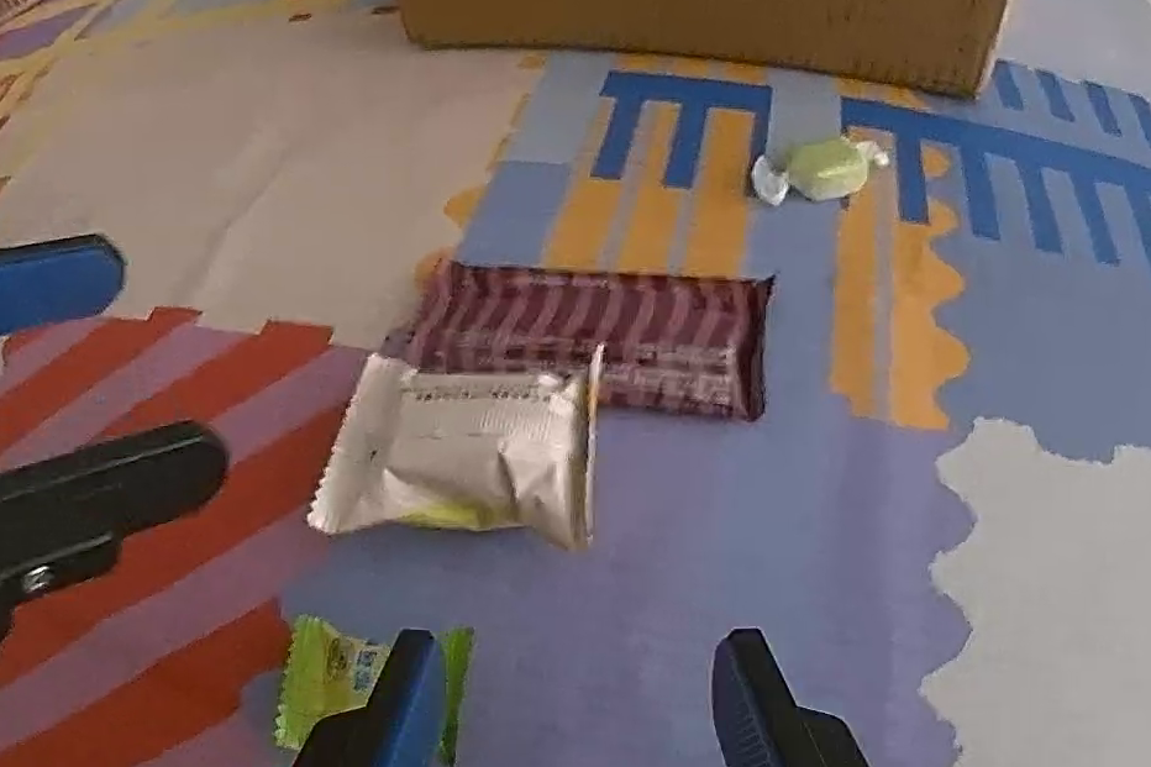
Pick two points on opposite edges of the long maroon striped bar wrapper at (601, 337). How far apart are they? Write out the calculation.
Real size ≈ 9.3 cm
Opposite edges: (412, 324), (762, 349)
Size in the image = sqrt((762 - 412)^2 + (349 - 324)^2) = 351 px
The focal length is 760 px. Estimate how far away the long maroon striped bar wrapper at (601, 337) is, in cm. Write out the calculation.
Distance from the camera = focal length * real size / size in the image = 760 * 9.3 / 351 = 20.1 cm
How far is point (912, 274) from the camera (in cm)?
20.2
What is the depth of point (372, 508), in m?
0.163
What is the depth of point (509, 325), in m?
0.197
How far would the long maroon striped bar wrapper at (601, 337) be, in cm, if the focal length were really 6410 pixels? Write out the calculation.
Distance from the camera = focal length * real size / size in the image = 6410 * 9.3 / 351 = 169.8 cm
